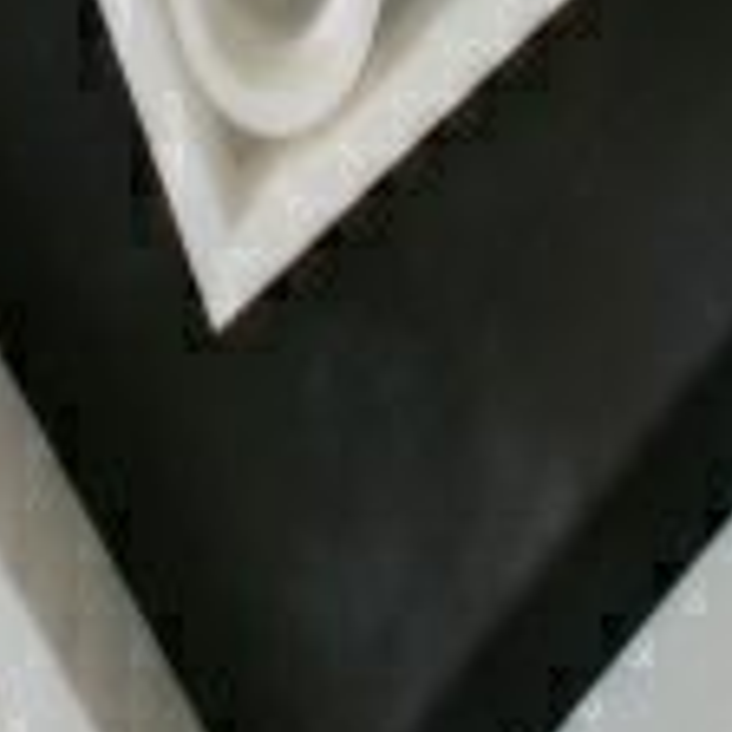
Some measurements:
From where this photo was taken, how far away is the spot at pixel (55,258)?
Answer: 18.2 cm
how far the spot at pixel (428,682) from the spot at pixel (153,401)
Answer: 6.2 cm
Which of the spot at pixel (460,29) or the spot at pixel (428,682) is the shorter distance from the camera?
Answer: the spot at pixel (460,29)
need distance the spot at pixel (643,186) to the spot at pixel (55,258)
Answer: 10.7 cm
